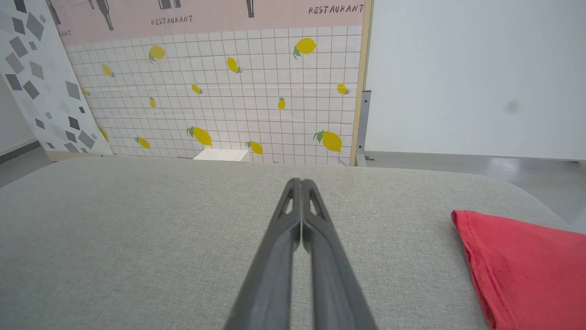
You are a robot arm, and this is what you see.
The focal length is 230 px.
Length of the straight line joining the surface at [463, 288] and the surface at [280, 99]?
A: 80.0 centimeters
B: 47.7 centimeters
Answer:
A
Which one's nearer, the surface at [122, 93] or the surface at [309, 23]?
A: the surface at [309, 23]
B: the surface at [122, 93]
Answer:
A
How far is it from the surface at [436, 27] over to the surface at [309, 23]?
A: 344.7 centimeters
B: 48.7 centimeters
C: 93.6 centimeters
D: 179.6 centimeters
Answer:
B
